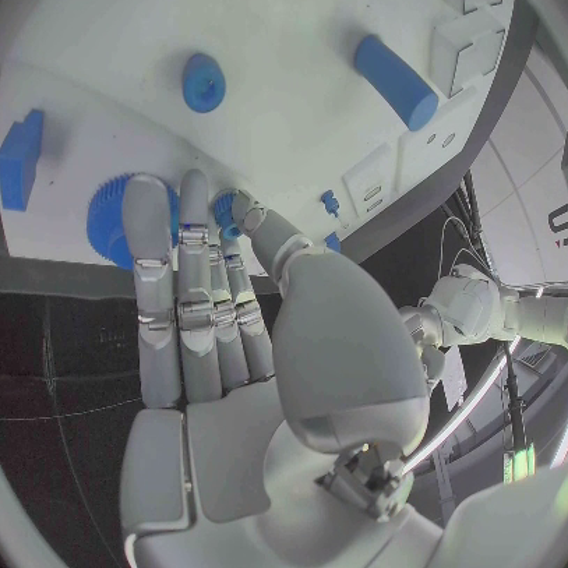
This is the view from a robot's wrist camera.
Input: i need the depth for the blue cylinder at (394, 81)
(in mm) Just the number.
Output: 48
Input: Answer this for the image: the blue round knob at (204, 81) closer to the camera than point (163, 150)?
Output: Yes.
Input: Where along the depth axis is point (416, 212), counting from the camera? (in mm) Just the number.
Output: 444
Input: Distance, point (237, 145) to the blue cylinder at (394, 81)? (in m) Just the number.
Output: 0.072
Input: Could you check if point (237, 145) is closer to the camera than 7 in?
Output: Yes.
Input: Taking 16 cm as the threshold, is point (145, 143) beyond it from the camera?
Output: No.
